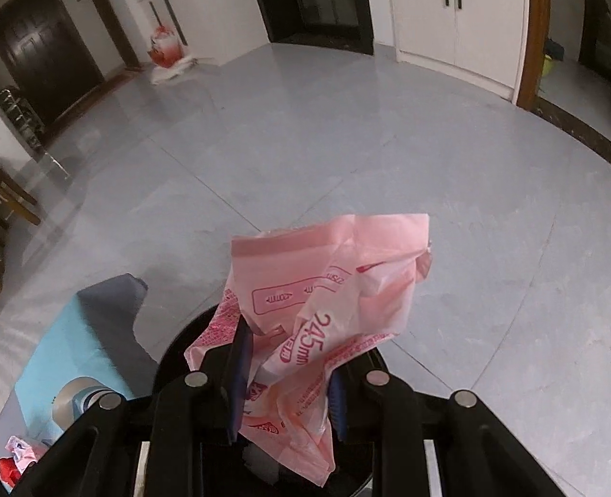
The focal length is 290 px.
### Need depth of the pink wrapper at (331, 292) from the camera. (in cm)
9.2 centimetres

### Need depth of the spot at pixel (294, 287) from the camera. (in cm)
9.9 centimetres

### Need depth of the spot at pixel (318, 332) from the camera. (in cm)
8.7 centimetres

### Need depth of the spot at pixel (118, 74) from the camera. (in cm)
292.5 centimetres

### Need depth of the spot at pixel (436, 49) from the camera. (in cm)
107.6 centimetres

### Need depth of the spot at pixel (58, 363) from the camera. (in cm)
30.8 centimetres

